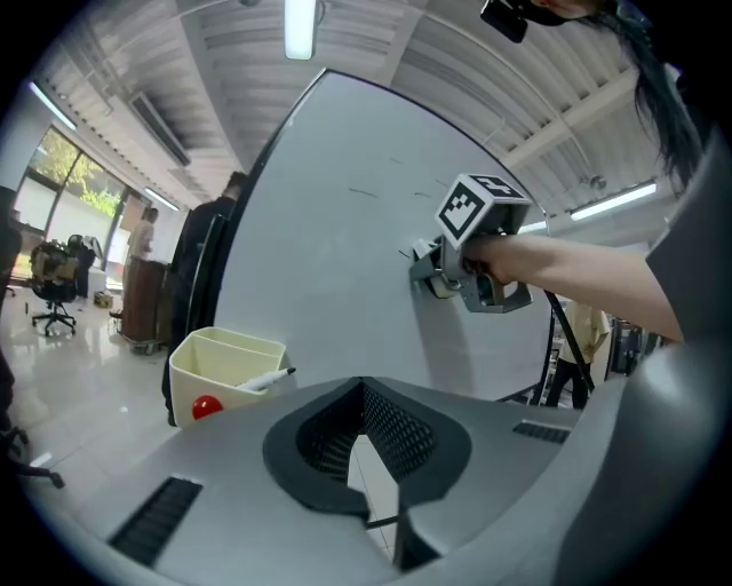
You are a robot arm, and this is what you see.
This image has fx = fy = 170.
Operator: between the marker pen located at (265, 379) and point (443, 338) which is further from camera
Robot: Point (443, 338).
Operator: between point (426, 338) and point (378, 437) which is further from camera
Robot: Point (426, 338).
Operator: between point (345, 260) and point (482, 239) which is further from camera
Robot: Point (345, 260).
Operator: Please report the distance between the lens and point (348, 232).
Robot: About 11.1 inches.
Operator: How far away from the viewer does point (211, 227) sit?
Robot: About 8.0 inches.
